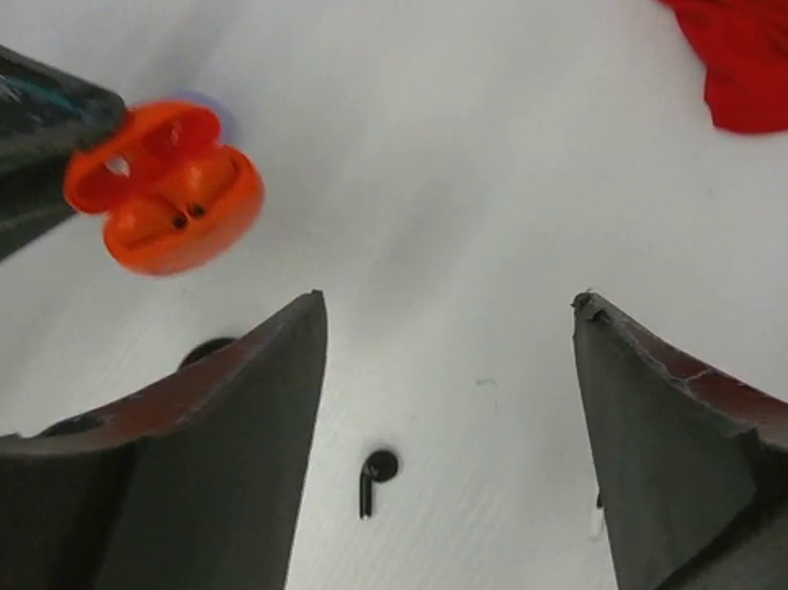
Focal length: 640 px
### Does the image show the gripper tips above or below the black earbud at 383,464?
Above

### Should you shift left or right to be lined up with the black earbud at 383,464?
Left

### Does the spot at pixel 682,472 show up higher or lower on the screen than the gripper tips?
Lower

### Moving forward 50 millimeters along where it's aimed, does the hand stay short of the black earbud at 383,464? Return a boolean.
False

